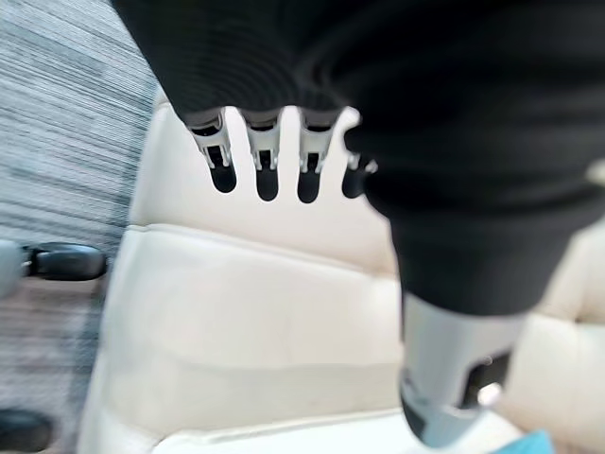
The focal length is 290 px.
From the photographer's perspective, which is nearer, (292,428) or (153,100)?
(292,428)

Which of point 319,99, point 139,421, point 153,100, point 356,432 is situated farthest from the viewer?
point 153,100

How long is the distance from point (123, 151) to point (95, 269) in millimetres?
213

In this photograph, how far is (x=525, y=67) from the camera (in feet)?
0.140

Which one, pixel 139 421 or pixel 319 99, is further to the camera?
pixel 139 421

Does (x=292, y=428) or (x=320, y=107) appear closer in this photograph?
(x=320, y=107)

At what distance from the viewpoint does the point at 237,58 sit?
0.069 m

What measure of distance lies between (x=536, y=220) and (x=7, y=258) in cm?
62.1

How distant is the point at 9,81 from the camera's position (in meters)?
0.452

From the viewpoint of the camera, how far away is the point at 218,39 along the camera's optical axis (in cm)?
6.4

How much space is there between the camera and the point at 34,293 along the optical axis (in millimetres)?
483

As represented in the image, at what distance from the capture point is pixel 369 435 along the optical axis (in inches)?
12.81

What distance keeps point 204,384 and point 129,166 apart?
451mm

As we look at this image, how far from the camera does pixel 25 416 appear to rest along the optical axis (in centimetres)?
47.2

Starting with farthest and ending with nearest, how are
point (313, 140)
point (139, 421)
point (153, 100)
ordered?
1. point (153, 100)
2. point (139, 421)
3. point (313, 140)

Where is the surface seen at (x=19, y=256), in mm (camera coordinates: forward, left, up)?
(445, 437, -18)

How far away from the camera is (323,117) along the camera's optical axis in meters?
0.105

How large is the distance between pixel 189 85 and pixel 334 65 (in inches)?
1.72

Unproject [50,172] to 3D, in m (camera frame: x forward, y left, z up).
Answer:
(0.485, 0.423, 0.118)

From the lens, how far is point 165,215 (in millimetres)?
294

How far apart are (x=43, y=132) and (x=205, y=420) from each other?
0.521 metres

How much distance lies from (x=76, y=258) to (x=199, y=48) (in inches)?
21.50

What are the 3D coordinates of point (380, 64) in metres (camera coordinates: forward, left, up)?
(0.053, -0.013, 0.032)
